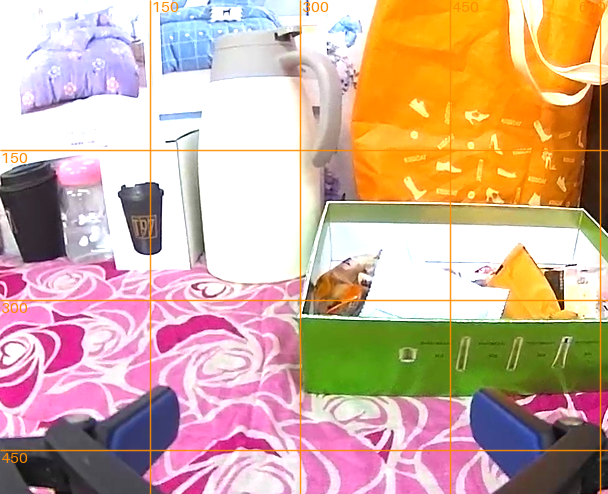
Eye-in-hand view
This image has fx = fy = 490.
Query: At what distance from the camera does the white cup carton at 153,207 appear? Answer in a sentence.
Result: The depth of the white cup carton at 153,207 is 51.5 cm.
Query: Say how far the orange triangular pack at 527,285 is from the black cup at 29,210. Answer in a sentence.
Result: Measured point to point, the orange triangular pack at 527,285 and the black cup at 29,210 are 56.6 cm apart.
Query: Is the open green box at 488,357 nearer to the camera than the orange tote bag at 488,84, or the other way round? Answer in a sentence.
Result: Comparing how far the orange tote bag at 488,84 and the open green box at 488,357 are from the camera, the nearer is the open green box.
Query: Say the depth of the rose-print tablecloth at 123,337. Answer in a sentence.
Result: Relative to the camera, the rose-print tablecloth at 123,337 sits at a depth of 39.7 cm.
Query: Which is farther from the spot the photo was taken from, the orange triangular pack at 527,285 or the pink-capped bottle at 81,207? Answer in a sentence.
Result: From the camera's viewpoint, the farther of the orange triangular pack at 527,285 and the pink-capped bottle at 81,207 is the pink-capped bottle.
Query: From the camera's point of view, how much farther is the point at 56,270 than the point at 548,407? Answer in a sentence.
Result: Taking the point at 548,407 as the reference, the point at 56,270 is farther away by 22.8 cm.
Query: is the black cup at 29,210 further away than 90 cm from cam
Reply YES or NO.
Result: NO.
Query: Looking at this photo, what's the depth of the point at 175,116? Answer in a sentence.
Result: Along the camera's viewing axis, the point at 175,116 is 56.7 cm out.
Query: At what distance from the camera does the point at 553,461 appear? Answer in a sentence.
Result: In this image, the depth of the point at 553,461 is roughly 7.3 cm.
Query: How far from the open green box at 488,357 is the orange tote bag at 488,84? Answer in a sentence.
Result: The actual distance between the orange tote bag at 488,84 and the open green box at 488,357 is close to 30.4 cm.
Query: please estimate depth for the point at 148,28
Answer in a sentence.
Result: The estimated depth of the point at 148,28 from the camera is 52.7 cm.
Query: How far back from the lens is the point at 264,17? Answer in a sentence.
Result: Along the camera's viewing axis, the point at 264,17 is 51.9 cm out.
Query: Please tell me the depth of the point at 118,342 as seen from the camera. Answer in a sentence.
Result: The picture puts the point at 118,342 at a depth of 38.9 cm.
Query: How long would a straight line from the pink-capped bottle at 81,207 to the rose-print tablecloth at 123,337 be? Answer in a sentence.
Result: The pink-capped bottle at 81,207 and the rose-print tablecloth at 123,337 sit about 23.5 cm from each other.
